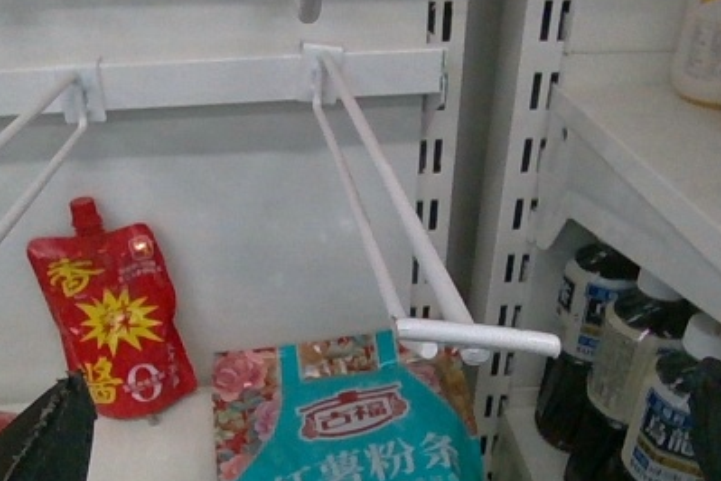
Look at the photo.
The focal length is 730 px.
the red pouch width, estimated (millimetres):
91
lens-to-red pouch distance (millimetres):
530
